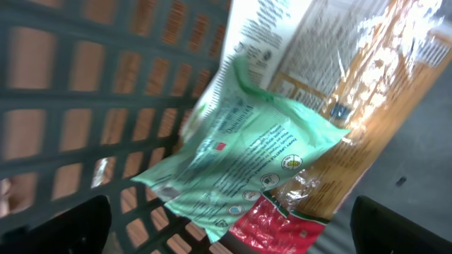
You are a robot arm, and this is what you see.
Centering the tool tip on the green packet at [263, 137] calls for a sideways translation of 0.022 metres right.
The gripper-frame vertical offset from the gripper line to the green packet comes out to 0.007 metres up.
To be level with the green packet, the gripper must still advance 0.049 metres.
